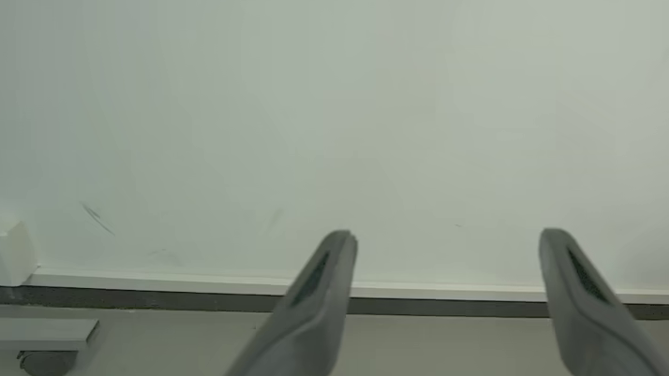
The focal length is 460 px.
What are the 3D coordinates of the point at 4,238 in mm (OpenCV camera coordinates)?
(-454, 71, 729)

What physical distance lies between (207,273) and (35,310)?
0.875ft

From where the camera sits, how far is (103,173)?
2.362 feet

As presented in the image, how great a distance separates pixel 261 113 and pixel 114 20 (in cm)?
19.8

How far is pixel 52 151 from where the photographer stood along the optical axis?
710 millimetres

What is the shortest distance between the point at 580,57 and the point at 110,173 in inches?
26.60

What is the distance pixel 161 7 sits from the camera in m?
0.61

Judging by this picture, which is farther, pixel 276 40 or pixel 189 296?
pixel 189 296

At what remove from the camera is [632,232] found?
698mm

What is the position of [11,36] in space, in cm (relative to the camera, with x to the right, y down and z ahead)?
(-38.7, -18.4, 64.2)

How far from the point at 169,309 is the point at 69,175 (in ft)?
0.85

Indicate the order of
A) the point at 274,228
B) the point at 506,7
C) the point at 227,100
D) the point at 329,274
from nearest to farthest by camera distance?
the point at 329,274 < the point at 506,7 < the point at 227,100 < the point at 274,228

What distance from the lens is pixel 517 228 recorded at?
713 mm

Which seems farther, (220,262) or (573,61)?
(220,262)

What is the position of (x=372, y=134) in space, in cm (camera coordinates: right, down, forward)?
(5.5, -7.6, 65.7)

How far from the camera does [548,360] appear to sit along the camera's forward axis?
0.71 metres

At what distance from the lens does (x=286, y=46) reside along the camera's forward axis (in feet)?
2.01

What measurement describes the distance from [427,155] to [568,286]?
0.60m

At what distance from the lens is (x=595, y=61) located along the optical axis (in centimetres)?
57.6

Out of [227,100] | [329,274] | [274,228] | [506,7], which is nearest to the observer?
[329,274]

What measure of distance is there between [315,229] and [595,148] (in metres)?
0.45

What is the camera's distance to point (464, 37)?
58.3 centimetres

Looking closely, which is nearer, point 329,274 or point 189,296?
point 329,274
